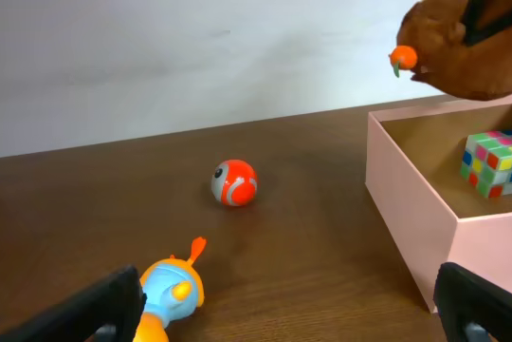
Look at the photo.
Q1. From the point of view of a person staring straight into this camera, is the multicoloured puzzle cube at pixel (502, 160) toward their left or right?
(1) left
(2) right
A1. (1)

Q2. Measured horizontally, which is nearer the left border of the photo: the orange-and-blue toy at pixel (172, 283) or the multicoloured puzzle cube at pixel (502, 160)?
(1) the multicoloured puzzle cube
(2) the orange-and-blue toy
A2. (2)

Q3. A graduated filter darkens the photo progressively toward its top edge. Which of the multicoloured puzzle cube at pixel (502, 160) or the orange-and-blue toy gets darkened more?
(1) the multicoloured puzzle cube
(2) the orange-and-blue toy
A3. (1)

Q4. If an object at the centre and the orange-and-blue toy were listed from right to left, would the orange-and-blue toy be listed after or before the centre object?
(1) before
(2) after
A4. (2)

